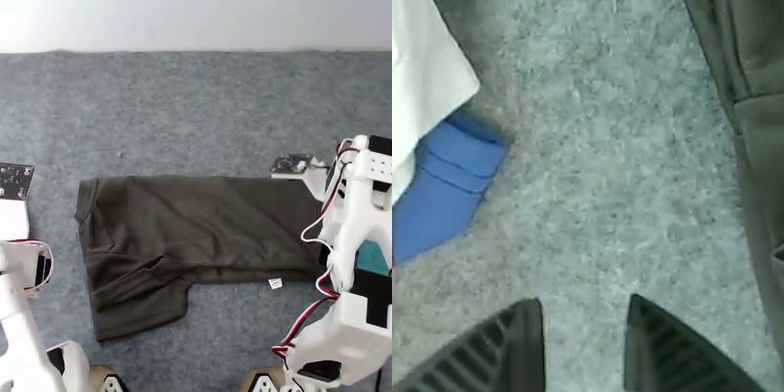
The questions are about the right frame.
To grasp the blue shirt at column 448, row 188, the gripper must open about 0.9 inches.
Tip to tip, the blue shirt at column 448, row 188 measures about 2.1 inches.
